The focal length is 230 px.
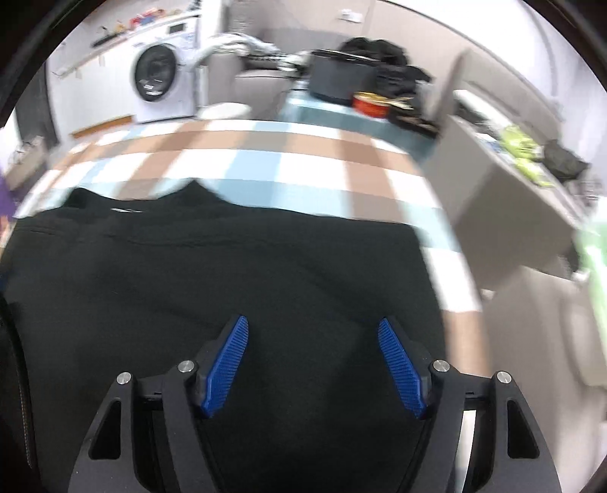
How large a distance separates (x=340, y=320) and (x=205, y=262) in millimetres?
92

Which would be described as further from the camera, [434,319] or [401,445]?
[434,319]

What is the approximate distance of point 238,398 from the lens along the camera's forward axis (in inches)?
3.80

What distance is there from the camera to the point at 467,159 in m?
0.433

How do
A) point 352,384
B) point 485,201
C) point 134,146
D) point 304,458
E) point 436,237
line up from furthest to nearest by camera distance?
point 485,201, point 134,146, point 436,237, point 352,384, point 304,458

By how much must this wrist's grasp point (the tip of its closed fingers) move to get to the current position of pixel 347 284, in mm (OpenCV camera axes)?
(19, -24, 15)

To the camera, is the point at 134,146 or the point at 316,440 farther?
the point at 134,146

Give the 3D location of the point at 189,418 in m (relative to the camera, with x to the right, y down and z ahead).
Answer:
(-0.034, 0.041, 0.046)

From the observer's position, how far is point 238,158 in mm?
241

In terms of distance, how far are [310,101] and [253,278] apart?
2.698ft

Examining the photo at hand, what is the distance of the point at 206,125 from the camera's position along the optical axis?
29.6 cm

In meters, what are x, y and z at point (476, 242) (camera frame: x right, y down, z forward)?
(0.412, -0.057, 0.499)

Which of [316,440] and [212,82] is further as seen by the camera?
[212,82]

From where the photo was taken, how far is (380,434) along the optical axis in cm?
9.5

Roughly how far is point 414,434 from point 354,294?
92 mm

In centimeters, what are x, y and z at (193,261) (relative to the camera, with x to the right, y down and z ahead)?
(-8.0, -0.2, 13.8)

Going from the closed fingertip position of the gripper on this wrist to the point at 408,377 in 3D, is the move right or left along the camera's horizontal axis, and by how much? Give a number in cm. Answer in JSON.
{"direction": "right", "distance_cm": 3.2}

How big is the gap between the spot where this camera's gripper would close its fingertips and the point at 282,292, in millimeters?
30

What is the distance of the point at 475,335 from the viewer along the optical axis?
5.51 inches

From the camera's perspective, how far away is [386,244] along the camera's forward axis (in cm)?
17.1

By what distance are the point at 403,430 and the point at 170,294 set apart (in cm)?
15.4

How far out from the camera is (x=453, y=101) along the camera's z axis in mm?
1505

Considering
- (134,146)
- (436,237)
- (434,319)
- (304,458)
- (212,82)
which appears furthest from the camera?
(212,82)

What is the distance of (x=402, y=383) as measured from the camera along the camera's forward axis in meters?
0.076

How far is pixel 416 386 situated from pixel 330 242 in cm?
11.1

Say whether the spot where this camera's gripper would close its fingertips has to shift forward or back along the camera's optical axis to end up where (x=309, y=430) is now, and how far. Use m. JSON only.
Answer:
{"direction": "back", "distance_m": 0.036}

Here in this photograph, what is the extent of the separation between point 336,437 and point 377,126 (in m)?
0.827
